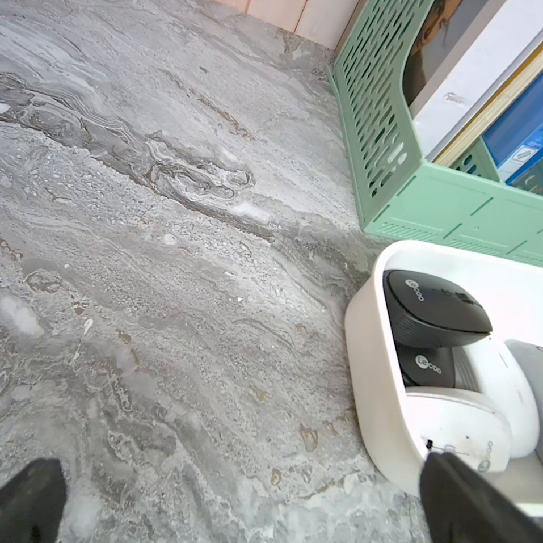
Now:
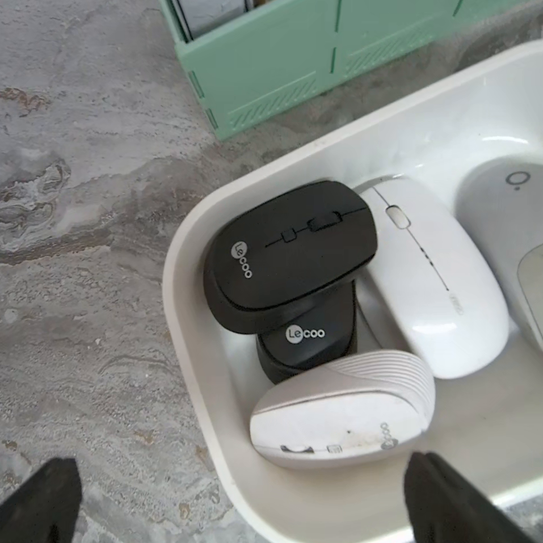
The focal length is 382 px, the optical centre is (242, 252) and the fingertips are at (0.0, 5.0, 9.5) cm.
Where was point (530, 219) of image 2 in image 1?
out of view
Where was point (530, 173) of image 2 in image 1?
out of view
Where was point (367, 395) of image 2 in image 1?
[487, 413]
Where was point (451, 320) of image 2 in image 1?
[516, 405]
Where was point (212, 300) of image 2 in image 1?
[388, 304]
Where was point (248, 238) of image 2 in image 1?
[416, 280]
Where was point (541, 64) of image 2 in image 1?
out of view
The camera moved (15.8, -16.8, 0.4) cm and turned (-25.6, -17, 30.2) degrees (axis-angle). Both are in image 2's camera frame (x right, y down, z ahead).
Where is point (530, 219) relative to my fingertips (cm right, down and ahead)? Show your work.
Same point in image 1: out of view, so can't triangulate
Depth by eye ≈ 19.4 cm
Right of the camera = (x − centre x) × depth / focal length = (530 − 242) × 19.4 / 382 = 14.6 cm
Down from the camera = (y − centre y) × depth / focal length = (219 − 252) × 19.4 / 382 = -1.7 cm
From the fingertips = (right, down, depth) − fingertips = (14.6, -1.7, 19.4) − (0.0, 5.0, 9.5) = (14.6, -6.7, 9.9) cm
Would the fingertips close on that exact spot? no
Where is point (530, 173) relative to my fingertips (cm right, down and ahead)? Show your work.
Same point in image 1: out of view, so can't triangulate
Depth by eye ≈ 20.9 cm
Right of the camera ≈ 15.8 cm
Down from the camera ≈ -4.1 cm
From the fingertips = (right, down, depth) − fingertips = (15.8, -4.1, 20.9) − (0.0, 5.0, 9.5) = (15.8, -9.1, 11.4) cm
Would the fingertips close on that exact spot? no
